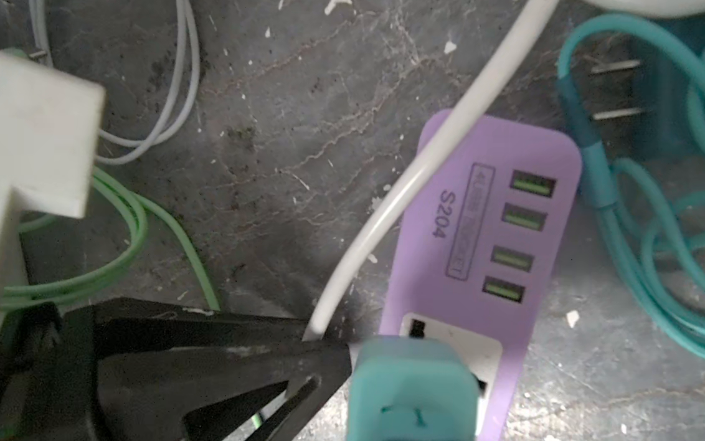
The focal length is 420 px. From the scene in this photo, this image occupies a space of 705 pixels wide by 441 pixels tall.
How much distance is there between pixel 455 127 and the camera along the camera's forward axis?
11.4cm

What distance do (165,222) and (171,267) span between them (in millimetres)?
20

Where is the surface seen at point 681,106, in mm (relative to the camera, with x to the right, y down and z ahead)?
(90, -29, 107)

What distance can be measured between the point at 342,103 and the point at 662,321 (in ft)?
0.45

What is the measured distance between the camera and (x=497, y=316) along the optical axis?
12.6 cm

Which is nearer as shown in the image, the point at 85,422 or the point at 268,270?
the point at 85,422

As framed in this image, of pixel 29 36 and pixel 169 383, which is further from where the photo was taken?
pixel 29 36

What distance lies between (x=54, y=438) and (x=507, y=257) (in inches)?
4.79

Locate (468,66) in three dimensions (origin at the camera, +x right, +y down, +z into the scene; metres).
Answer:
(0.042, -0.051, 0.153)

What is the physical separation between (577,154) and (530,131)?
0.01 meters

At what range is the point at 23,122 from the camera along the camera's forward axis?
0.10 metres

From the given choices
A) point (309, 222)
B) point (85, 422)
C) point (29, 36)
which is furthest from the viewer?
point (29, 36)

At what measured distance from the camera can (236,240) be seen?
192mm

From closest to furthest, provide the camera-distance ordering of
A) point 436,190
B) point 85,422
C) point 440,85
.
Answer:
point 85,422, point 436,190, point 440,85

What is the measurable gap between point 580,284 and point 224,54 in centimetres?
16.4

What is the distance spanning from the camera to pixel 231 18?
0.18m

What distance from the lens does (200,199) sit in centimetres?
19.7

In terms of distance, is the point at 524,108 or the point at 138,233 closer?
the point at 524,108

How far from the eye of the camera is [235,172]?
190 mm

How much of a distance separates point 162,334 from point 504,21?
0.510 feet

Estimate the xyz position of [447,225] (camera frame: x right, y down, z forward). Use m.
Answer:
(0.030, 0.002, 0.130)

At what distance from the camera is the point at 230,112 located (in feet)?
0.62

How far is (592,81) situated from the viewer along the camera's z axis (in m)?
0.14
